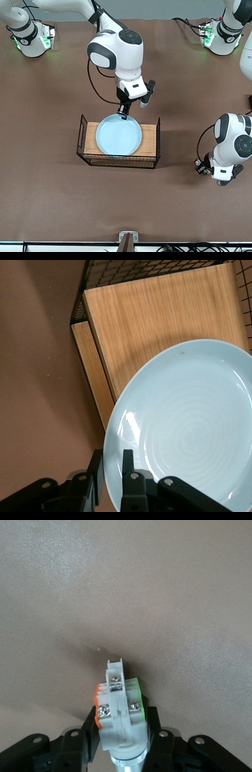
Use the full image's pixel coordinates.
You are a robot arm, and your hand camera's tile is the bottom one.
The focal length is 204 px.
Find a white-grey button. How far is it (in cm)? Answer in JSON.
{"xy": [119, 704], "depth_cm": 12.3}
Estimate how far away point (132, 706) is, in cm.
12.7
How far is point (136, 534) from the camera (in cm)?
13.8
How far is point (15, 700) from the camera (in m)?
0.156
